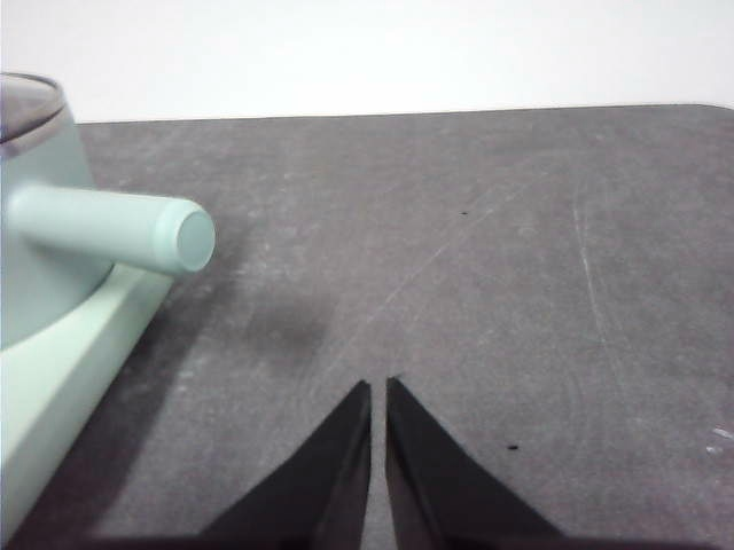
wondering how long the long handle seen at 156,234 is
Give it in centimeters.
~8.7 centimeters

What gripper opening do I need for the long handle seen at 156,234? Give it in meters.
~0.027 meters

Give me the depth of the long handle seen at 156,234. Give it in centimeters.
~19.5 centimeters

